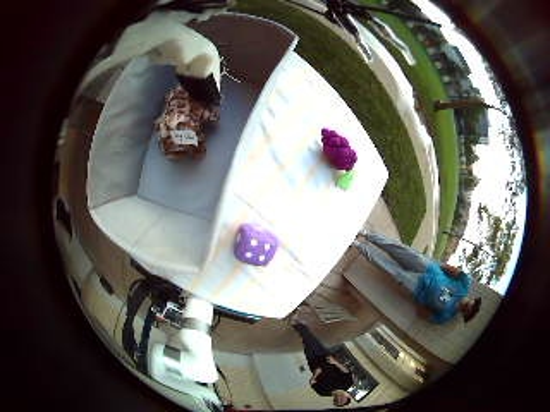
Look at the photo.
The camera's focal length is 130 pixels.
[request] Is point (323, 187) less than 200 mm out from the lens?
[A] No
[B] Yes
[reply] A
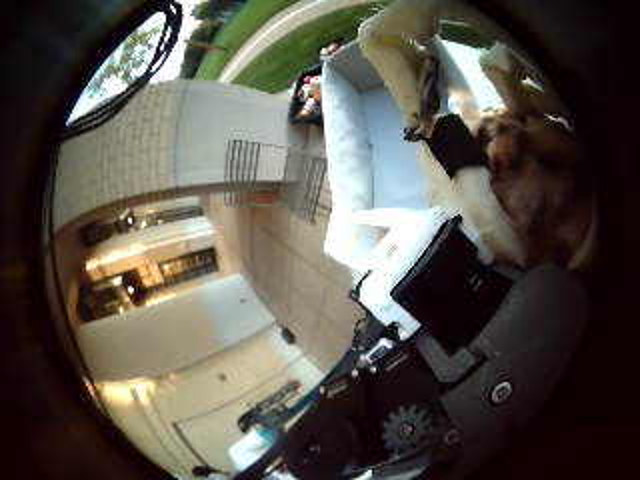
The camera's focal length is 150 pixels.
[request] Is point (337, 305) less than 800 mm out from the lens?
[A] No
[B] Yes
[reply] A
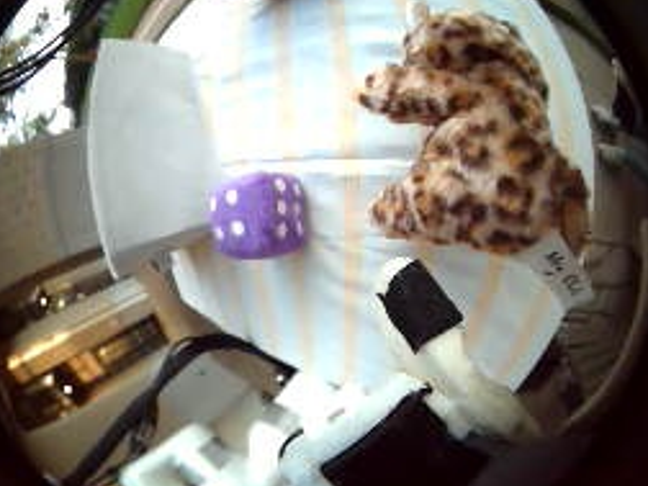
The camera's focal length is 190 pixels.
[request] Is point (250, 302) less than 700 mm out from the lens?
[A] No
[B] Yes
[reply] B
